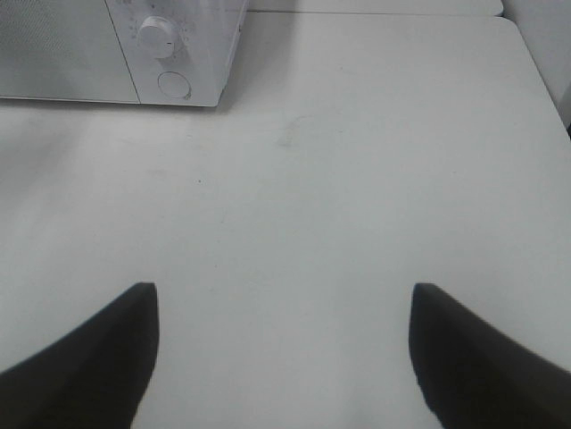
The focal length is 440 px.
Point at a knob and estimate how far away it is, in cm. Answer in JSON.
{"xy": [157, 36], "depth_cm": 43.3}
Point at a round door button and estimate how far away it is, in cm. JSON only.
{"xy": [173, 84], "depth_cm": 49.5}
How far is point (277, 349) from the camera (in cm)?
35.1
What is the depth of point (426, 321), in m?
0.11
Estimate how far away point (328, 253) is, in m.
0.41
